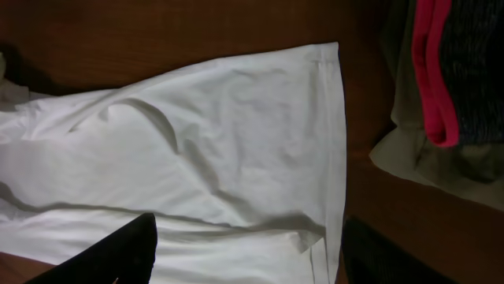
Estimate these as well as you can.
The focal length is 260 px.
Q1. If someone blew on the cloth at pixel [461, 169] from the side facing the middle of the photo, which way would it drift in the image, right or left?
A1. right

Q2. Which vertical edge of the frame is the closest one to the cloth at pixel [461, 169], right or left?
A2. right

